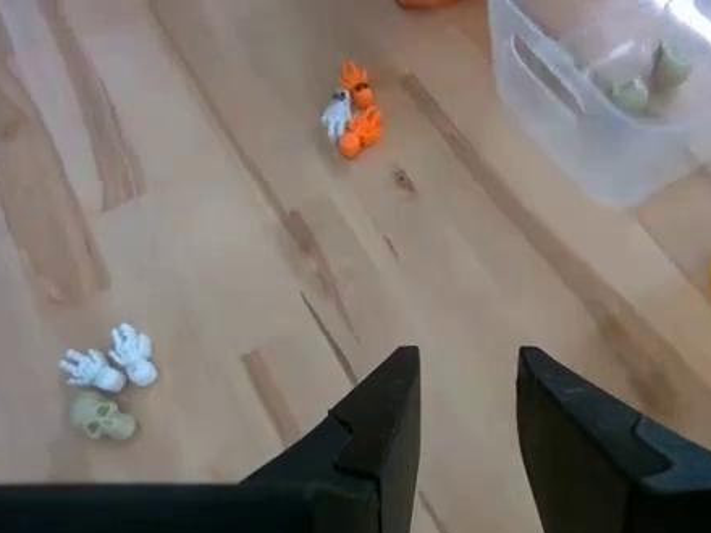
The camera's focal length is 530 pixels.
Longest side of the tan skull at (99, 419) — how long? -> 3.0 cm or so.
need width of the tan skull at (99, 419) -> Just about 1.9 cm.
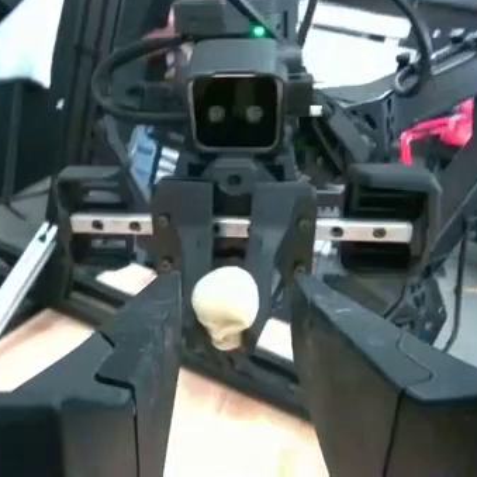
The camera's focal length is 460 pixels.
need width of the skull at (224, 294) -> Just about 2.1 cm.
